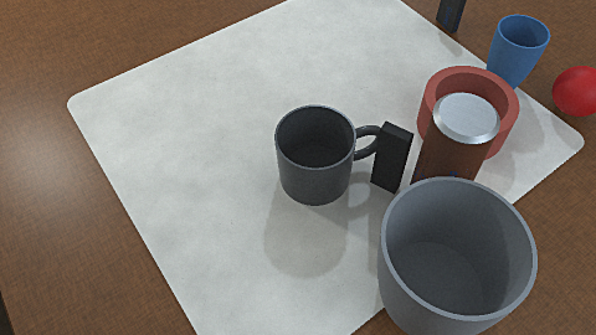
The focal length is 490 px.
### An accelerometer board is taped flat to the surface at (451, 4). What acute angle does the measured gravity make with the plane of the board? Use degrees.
0

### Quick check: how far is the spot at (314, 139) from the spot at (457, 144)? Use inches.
7.0

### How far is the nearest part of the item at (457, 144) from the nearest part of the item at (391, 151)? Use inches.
0.4

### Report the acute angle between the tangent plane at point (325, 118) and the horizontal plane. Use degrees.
89

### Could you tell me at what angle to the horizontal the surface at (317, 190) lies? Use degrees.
88

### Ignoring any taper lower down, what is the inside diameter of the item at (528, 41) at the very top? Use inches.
2.0

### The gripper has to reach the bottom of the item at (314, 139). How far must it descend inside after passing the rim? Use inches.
2.4

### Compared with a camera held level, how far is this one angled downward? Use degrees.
56

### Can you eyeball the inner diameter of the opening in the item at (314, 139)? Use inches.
2.8

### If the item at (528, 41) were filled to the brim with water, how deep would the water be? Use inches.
2.9

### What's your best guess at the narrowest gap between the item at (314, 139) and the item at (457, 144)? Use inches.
1.6

